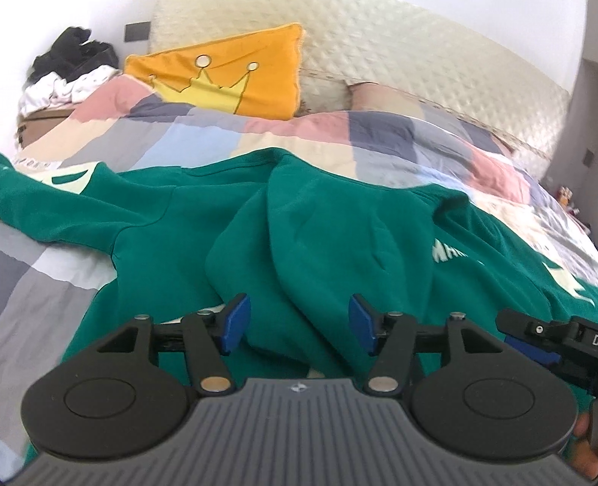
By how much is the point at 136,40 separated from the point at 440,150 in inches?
48.32

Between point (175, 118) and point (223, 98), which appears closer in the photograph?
point (175, 118)

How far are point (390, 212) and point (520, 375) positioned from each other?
0.29 meters

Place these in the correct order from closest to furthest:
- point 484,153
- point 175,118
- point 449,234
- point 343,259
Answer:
point 343,259, point 449,234, point 175,118, point 484,153

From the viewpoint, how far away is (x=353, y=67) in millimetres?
794

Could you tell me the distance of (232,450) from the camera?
42mm

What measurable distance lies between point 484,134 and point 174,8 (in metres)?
1.20

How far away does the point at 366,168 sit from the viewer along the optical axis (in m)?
0.53

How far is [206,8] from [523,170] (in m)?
1.19

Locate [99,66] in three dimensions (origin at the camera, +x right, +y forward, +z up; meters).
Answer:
(-0.751, 0.711, 0.650)

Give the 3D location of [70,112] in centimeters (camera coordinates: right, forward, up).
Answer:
(-74.1, 62.0, 41.4)

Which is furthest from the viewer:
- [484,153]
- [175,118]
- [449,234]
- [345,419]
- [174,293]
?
[484,153]

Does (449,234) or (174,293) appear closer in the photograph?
(174,293)

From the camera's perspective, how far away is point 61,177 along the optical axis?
30.6 centimetres

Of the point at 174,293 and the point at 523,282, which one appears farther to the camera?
the point at 523,282

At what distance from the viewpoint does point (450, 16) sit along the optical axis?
680 mm

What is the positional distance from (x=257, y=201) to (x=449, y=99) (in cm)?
90.9

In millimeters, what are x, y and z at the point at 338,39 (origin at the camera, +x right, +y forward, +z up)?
(129, 745, 658)

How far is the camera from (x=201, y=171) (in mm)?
370

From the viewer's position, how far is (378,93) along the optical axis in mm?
770

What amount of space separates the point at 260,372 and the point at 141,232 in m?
0.16

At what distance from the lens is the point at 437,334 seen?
9.3 cm

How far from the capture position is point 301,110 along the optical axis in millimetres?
874
